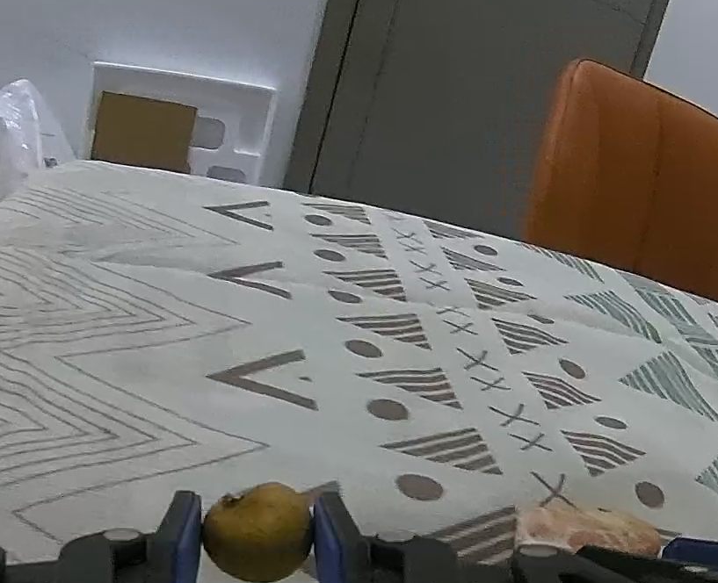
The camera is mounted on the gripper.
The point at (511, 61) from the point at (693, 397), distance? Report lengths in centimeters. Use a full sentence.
From the point at (511, 61) to the point at (693, 397) it is 139.9 cm.
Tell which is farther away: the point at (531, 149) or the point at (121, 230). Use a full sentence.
Given the point at (531, 149) and the point at (121, 230), the farther one from the lens is the point at (531, 149).
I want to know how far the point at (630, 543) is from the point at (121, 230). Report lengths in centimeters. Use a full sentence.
The 3D distance between the point at (630, 543) and the point at (121, 230) comes to 29.4 cm.
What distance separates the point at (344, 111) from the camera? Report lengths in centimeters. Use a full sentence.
From the lens, the point at (344, 111) is about 160.3 cm away.
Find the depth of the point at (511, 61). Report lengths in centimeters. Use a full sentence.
The camera depth at the point at (511, 61) is 158.9 cm.
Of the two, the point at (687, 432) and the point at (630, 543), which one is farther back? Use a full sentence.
Of the pair the point at (687, 432) and the point at (630, 543), the one farther out is the point at (687, 432).
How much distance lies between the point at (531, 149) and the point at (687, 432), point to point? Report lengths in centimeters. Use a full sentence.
The Euclidean distance from the point at (531, 149) to the point at (687, 432) measures 148.5 cm.
